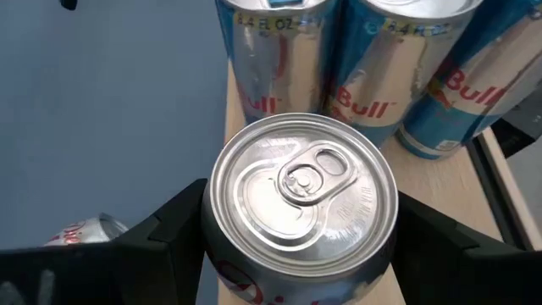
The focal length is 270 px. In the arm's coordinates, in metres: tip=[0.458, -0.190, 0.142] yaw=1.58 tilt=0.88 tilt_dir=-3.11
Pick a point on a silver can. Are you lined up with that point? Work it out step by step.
Silver can: pixel (303, 182)
Going straight down, the gripper lands at: (298, 200)
Error right in the image ≈ -0.001 m
Error up in the image ≈ -0.005 m (as if seen from straight overhead; perspective puts the point's pixel above the landing spot)
Image right, in the arm's axes = (cos(yaw), sin(yaw)) = (cos(1.58), sin(1.58)) = (-0.009, 1.000)
Image up, in the arm's axes = (-sin(yaw), cos(yaw)) = (-1.000, -0.009)
Move = error right × image right + error up × image up = -0.001 × (-0.009, 1.000) + (-0.005) × (-1.000, -0.009) = (0.005, -0.001) m
New position = tip + move = (0.458, -0.190) + (0.005, -0.001) = (0.463, -0.191) m
Distance to move = √(0.005² + (-0.001)²) = 0.005 m
Lined up (within 0.02 m)? 0.005 < 0.02, so yes
